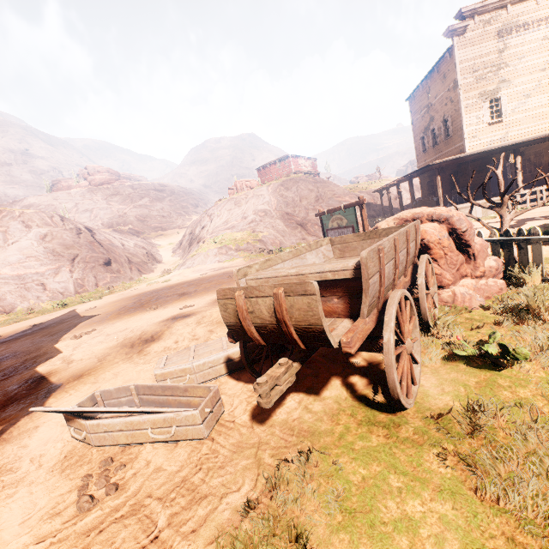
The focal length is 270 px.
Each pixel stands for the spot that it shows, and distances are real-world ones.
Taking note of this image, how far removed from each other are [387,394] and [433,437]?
27.4 inches

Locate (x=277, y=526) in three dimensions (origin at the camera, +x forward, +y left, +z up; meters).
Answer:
(1.87, -0.02, -1.71)

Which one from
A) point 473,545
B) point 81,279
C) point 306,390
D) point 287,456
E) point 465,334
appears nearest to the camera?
point 473,545

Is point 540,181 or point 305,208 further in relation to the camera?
point 305,208

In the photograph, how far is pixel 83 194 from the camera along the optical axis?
57656mm

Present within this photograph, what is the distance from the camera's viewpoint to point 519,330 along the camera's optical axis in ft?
11.9

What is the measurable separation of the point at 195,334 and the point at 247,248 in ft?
63.9

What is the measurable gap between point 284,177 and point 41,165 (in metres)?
80.4

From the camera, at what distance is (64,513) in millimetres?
2389

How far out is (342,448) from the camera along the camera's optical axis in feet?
7.88

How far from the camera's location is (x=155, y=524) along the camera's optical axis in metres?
2.13

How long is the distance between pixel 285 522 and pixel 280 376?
3.22 ft

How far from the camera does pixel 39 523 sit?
2348 mm

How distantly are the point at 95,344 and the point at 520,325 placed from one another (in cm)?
952

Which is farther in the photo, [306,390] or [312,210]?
[312,210]

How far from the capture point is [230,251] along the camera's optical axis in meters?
25.4

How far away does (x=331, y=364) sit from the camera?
3.83m

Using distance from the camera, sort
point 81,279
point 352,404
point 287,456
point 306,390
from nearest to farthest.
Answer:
point 287,456 < point 352,404 < point 306,390 < point 81,279

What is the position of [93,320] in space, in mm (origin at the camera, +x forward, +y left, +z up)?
(12008, 7936, -2008)

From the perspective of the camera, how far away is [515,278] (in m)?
5.06

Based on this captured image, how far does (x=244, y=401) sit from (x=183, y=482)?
112 cm

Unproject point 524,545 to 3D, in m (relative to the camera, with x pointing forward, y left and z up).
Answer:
(1.52, -1.38, -1.50)

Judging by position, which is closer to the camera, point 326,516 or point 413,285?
point 326,516
